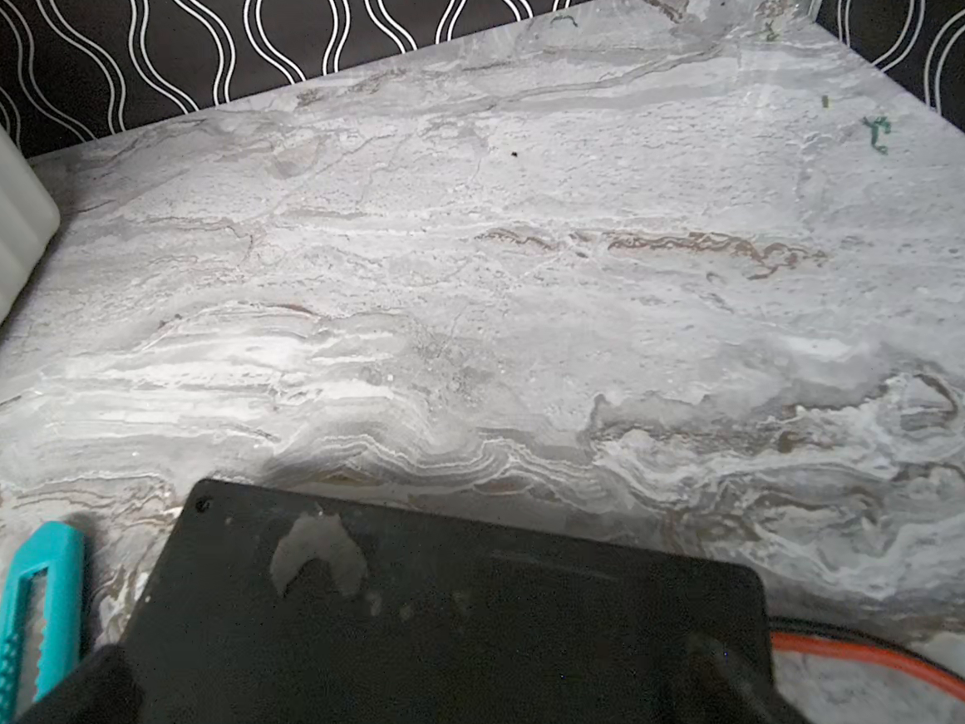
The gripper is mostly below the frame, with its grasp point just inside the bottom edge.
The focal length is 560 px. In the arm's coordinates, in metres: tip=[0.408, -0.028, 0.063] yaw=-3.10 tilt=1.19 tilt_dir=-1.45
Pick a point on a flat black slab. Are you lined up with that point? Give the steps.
Flat black slab: at (458, 604)
Spot straight below the gripper: (439, 713)
Error right in the image ≈ 0.005 m
Error up in the image ≈ 0.020 m
Image right, in the arm's axes = (cos(yaw), sin(yaw)) = (cos(-3.10), sin(-3.10)) = (-0.999, -0.042)
Image up, in the arm's axes = (-sin(yaw), cos(yaw)) = (0.042, -0.999)
Move = error right × image right + error up × image up = 0.005 × (-0.999, -0.042) + 0.020 × (0.042, -0.999) = (-0.004, -0.020) m
Target = tip + move = (0.408, -0.028) + (-0.004, -0.020) = (0.404, -0.048) m
Length of the move = √((-0.004)² + (-0.020)²) = 0.02040 m
Lined up (within 0.02 m)? 0.02040 ≥ 0.02, so no
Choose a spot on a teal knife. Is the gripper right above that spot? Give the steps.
Teal knife: at (36, 630)
Spot straight below the gripper: (439, 713)
Error right in the image ≈ -0.126 m
Error up in the image ≈ 0.028 m
Image right, in the arm's axes = (cos(yaw), sin(yaw)) = (cos(-3.10), sin(-3.10)) = (-0.999, -0.042)
Image up, in the arm's axes = (-sin(yaw), cos(yaw)) = (0.042, -0.999)
Move = error right × image right + error up × image up = -0.126 × (-0.999, -0.042) + 0.028 × (0.042, -0.999) = (0.127, -0.023) m
Target = tip + move = (0.408, -0.028) + (0.127, -0.023) = (0.535, -0.051) m
Length of the move = √(0.127² + (-0.023)²) = 0.129 m
Lined up (within 0.02 m)? 0.129 ≥ 0.02, so no
